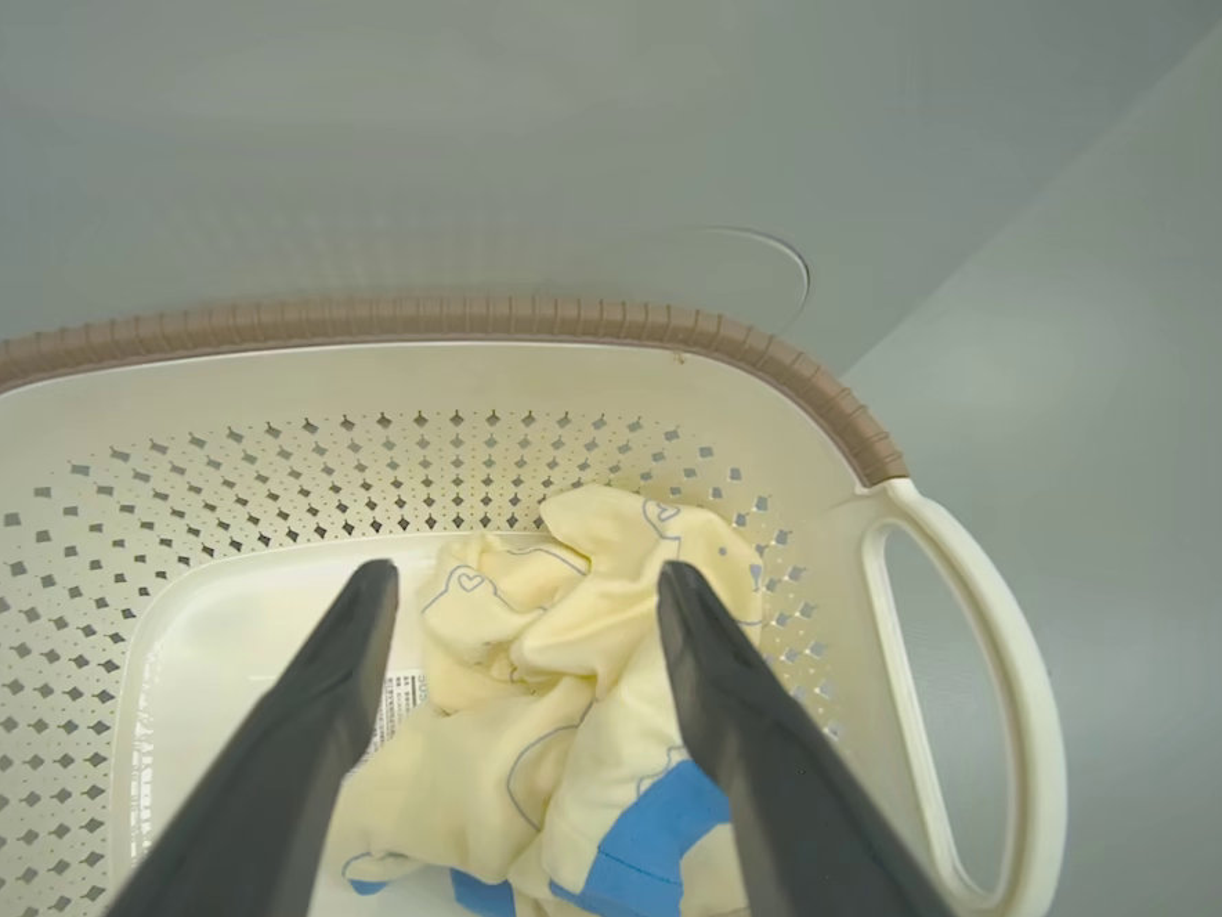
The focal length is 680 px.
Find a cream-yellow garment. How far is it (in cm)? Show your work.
Pixel: (502, 783)
Endpoints: (499, 882), (613, 489)
Size in the image = sqrt((613 - 499)**2 + (882 - 489)**2) = 409 px
True size ~ 12.9 cm
Distance from the camera = focal length * true size / size in the image = 680 * 12.9 / 409 = 21.4 cm
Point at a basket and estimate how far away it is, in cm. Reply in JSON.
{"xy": [90, 523], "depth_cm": 23.4}
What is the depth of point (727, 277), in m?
0.246
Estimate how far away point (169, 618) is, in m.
0.275
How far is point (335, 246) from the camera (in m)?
0.207
